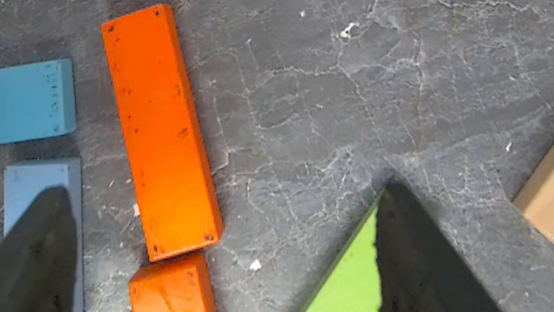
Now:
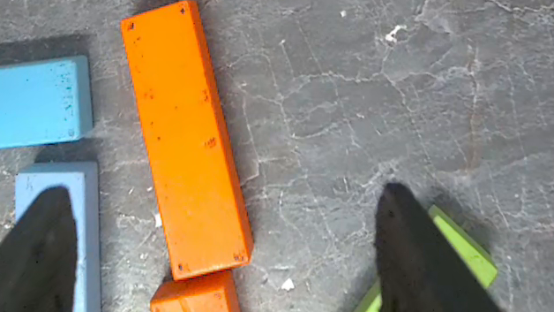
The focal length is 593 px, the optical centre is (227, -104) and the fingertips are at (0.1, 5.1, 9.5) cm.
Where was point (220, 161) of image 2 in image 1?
[192, 151]
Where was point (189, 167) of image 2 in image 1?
[164, 157]
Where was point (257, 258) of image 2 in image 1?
[227, 241]
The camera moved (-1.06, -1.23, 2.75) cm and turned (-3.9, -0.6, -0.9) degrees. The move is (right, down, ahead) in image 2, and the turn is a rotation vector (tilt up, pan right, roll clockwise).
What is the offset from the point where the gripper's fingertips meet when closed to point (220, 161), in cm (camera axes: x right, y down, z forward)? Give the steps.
In image 1: (192, 151)
Lens distortion: small
Corrected for the turn = (192, 151) rotated by (3.9, 0.6, 0.9) degrees = (195, 104)
Disparity in y = 104 − 161 = -57 px
Pixels from centre = 104 − (-104) = 208 px
Depth = (focal length × move down − pixels from centre × move ahead) ÷ disparity = (593 × (-1.23) − 208 × 2.75) ÷ (-57) = (-729.39 − 572) ÷ (-57) = -1301.39 ÷ (-57) = 22.8 cm
Right of the camera ≈ -0.3 cm
Down from the camera ≈ 9.5 cm
From the fingertips = (right, down, depth) − fingertips = (-0.3, 9.5, 22.8) − (0.1, 5.1, 9.5) = (-0.4, 4.4, 13.3) cm
Between the fingers? no
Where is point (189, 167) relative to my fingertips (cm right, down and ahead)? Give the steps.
In image 1: (164, 157)
Lens distortion: small
Corrected for the turn = (164, 157) rotated by (3.9, 0.6, 0.9) degrees = (168, 109)
Disparity in y = 109 − 167 = -58 px
Pixels from centre = 109 − (-104) = 213 px
Depth = (focal length × move down − pixels from centre × move ahead) ÷ disparity = (593 × (-1.23) − 213 × 2.75) ÷ (-58) = (-729.39 − 585.75) ÷ (-58) = -1315.14 ÷ (-58) = 22.7 cm
Right of the camera ≈ -1.5 cm
Down from the camera ≈ 9.7 cm
From the fingertips = (right, down, depth) − fingertips = (-1.5, 9.7, 22.7) − (0.1, 5.1, 9.5) = (-1.6, 4.6, 13.2) cm
Between the fingers? no
